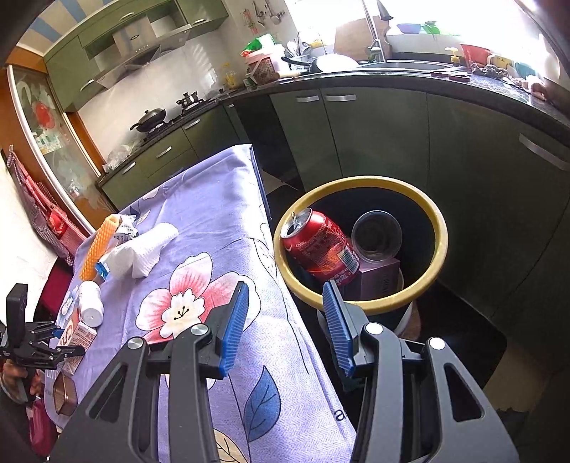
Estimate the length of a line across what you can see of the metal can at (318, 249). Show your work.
Real size: about 6.8 cm
Edge pixels: (302, 266), (340, 229)
Size in pixels = sqrt((340 - 302)^2 + (266 - 229)^2) = 53 px
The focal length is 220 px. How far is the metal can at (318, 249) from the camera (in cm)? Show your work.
Depth = focal length * real size / size in pixels = 220 * 6.8 / 53 = 28.2 cm
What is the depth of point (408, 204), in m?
0.284
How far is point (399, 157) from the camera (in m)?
0.546
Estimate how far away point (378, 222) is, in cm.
29.6
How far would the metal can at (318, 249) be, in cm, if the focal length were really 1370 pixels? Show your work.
Depth = focal length * real size / size in pixels = 1370 * 6.8 / 53 = 175.8 cm
